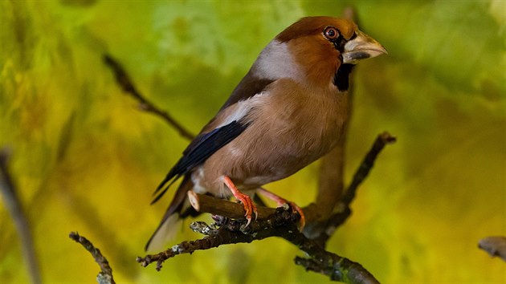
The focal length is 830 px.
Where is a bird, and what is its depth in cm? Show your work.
Pixel: (272, 119)
Edge pixels: (147, 249), (357, 26)
Span in the image = sqrt((357 - 147)^2 + (249 - 26)^2) = 306 px
True span ≈ 15.5 cm
Depth = focal length * true span / span in the image = 830 * 15.5 / 306 = 42.0 cm
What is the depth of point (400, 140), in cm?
50.8
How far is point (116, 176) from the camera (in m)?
0.49
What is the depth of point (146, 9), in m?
0.49
